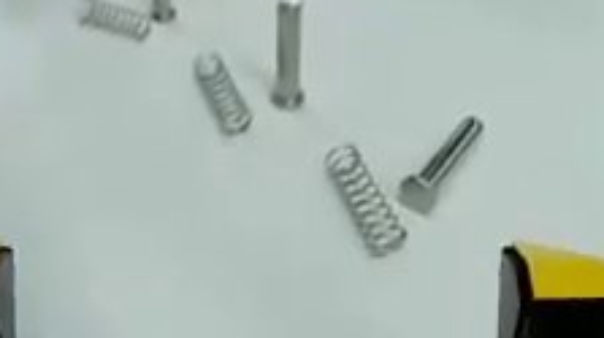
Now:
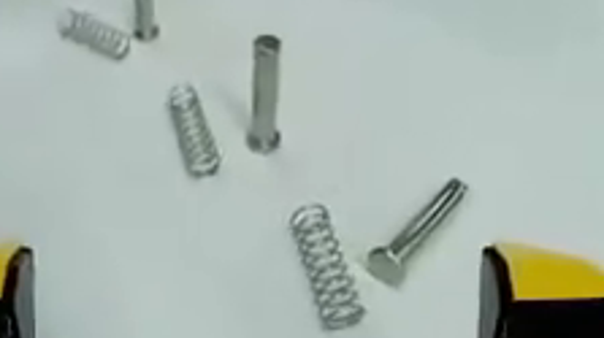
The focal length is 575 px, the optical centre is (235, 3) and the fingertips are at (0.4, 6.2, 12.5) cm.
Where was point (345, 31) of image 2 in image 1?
[352, 2]
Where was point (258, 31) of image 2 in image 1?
out of view
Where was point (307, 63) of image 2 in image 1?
[322, 32]
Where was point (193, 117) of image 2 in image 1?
[221, 82]
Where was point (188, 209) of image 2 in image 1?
[219, 166]
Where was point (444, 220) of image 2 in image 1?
[467, 148]
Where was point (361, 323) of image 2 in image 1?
[402, 246]
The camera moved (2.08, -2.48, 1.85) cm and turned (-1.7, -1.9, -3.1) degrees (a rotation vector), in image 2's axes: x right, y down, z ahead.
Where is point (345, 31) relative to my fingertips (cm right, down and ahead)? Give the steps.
Same point in image 1: (352, 2)
Lens distortion: small
Corrected for the turn = (352, 2) rotated by (1.7, 1.9, 3.1) degrees = (372, -8)
Parallax in y = -8 - 31 = -39 px
Pixels from centre = -8 - 3 = -11 px
Depth = (focal length * move down - pixels from centre * move ahead) / parallax = (575 * (-2.48) - (-11) * 1.85) / (-39) = (-1426 - (-20.35)) / (-39) = -1405.65 / (-39) = 36.0 cm
Right of the camera = (x - centre x) * depth / focal length = (345 - 235) * 36.0 / 575 = 6.9 cm
Down from the camera = (y - centre y) * depth / focal length = (31 - 3) * 36.0 / 575 = 1.8 cm
Offset = (right, down, depth) - fingertips = (6.9, 1.8, 36.0) - (0.4, 6.2, 12.5) = (6.5, -4.4, 23.5) cm
Between the fingers? no
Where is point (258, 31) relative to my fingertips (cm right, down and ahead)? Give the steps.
Same point in image 1: out of view, so can't triangulate
Depth by eye ~ 36.0 cm
Right of the camera = (x - centre x) * depth / focal length = (258 - 235) * 36.0 / 575 = 1.4 cm
Down from the camera = (y - centre y) * depth / focal length = (31 - 3) * 36.0 / 575 = 1.8 cm
Offset = (right, down, depth) - fingertips = (1.4, 1.8, 36.0) - (0.4, 6.2, 12.5) = (1.0, -4.4, 23.5) cm
Between the fingers? no
